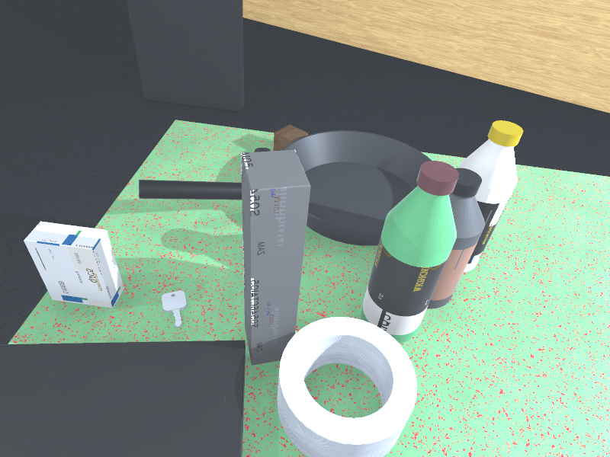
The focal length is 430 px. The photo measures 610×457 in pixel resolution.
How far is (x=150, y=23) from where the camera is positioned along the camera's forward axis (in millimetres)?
1921

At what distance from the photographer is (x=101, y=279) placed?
41.8 centimetres

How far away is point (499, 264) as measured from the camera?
0.543m

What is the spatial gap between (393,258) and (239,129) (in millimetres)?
463

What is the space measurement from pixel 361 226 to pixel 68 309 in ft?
1.162

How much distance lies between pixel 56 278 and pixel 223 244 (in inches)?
7.15

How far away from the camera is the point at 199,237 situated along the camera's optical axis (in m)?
0.538

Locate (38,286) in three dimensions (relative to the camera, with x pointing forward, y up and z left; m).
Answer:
(1.255, -0.168, 0.776)

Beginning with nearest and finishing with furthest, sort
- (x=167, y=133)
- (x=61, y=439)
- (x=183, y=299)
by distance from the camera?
1. (x=61, y=439)
2. (x=183, y=299)
3. (x=167, y=133)

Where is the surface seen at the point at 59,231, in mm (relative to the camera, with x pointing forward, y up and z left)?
(404, -3, 229)

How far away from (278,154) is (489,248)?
1.230ft

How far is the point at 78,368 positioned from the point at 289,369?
0.179m

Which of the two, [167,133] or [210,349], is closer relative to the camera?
[210,349]

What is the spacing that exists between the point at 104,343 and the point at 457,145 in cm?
199.1

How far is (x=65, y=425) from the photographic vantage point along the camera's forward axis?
331 mm

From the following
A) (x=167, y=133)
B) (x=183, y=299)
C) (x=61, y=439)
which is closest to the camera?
(x=61, y=439)

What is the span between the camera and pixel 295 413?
13.04 inches

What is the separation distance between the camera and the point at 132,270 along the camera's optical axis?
0.488 metres

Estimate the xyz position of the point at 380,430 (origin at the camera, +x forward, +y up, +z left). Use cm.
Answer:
(32.7, -15.3, -5.7)

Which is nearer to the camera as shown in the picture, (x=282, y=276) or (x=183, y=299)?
(x=282, y=276)

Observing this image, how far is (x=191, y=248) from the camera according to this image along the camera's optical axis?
52.2 cm

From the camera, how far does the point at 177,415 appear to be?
1.125 ft

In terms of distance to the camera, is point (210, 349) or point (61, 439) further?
point (210, 349)
